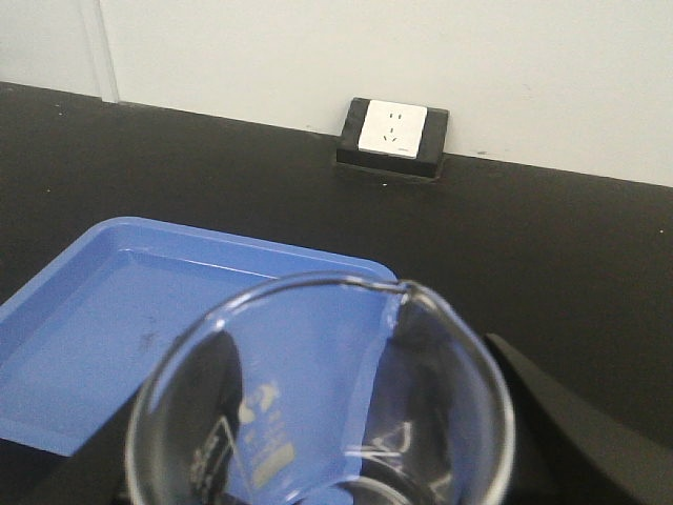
Prompt: How wide does the white wall socket at [393, 125] measure? Spell it out.
Response: Eighty-six millimetres

Prompt: which is deeper the white wall socket at [393, 125] or the blue tray at [92, 323]
Response: The white wall socket

